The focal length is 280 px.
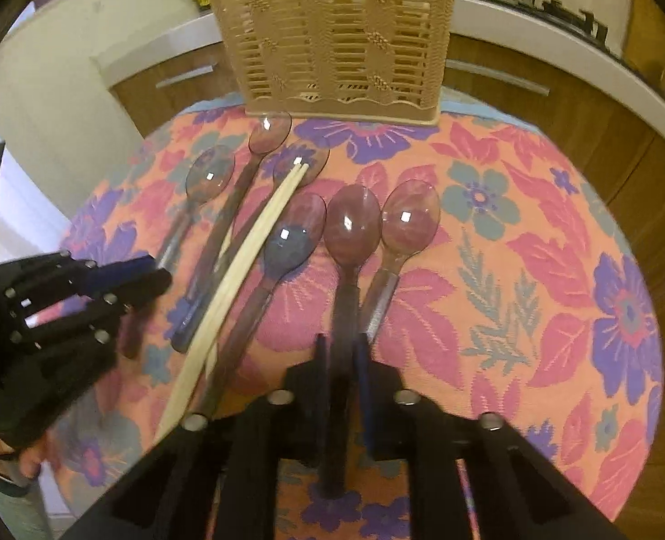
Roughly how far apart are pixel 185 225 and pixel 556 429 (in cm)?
27.8

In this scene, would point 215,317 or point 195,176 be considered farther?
point 195,176

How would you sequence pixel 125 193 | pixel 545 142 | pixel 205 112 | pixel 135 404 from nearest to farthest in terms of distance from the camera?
1. pixel 135 404
2. pixel 545 142
3. pixel 125 193
4. pixel 205 112

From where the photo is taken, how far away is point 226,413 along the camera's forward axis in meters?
0.125

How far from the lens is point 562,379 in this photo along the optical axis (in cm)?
10.9

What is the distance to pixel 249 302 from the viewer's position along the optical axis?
5.84 inches

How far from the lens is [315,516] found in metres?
0.097

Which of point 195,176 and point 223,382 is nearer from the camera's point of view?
point 223,382

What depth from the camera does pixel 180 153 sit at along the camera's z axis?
22.8 cm

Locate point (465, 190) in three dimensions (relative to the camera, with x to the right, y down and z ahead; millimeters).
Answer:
(91, -56, 172)

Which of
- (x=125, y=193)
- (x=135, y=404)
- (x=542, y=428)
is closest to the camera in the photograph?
(x=542, y=428)

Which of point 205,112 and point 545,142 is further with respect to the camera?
point 205,112

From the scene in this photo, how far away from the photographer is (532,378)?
114mm

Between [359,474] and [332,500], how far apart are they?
0.020m

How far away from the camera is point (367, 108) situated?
0.205 metres

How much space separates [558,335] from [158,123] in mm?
710

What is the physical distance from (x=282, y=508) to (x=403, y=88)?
288 mm

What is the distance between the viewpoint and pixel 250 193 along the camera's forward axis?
0.619 feet

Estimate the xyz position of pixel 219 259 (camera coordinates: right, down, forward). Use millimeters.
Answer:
(-70, -7, 163)

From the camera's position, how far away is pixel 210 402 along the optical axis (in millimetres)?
125

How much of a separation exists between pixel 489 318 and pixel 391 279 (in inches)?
2.33

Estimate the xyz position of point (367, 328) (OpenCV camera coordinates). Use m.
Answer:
(0.017, 0.029, 0.135)

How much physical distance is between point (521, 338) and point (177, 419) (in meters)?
0.197
